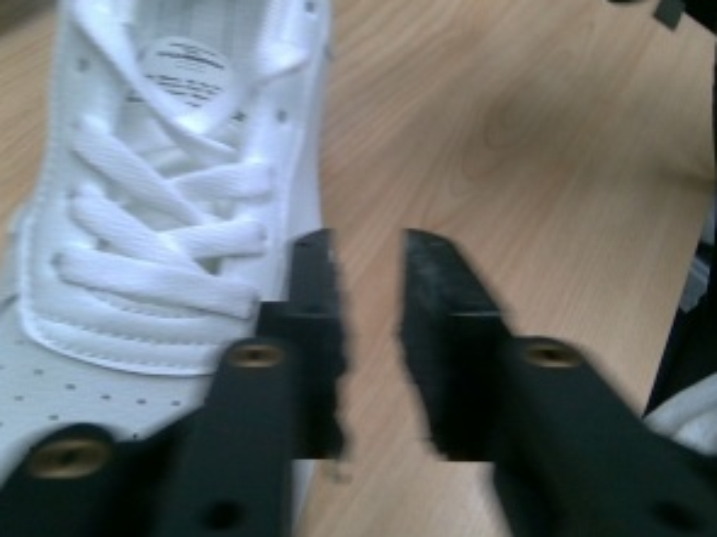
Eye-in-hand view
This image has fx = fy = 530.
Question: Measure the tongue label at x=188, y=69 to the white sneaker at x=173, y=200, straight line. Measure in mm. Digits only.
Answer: 39

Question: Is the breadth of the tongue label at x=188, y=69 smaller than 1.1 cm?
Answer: No

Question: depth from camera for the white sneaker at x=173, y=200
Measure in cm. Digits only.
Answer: 12.7

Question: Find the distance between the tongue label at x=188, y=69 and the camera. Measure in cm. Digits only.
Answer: 14.0

